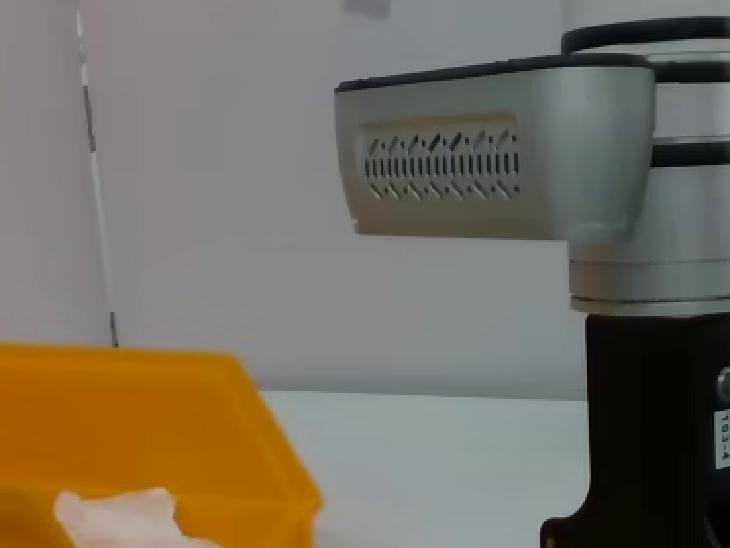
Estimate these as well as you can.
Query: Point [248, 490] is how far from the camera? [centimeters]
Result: about 49.0 cm
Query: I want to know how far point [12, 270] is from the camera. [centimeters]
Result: about 75.4 cm
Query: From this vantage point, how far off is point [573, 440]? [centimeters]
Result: about 70.7 cm
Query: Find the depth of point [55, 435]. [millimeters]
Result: about 514 mm
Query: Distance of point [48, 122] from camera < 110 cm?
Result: yes
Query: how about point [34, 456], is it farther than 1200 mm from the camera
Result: no
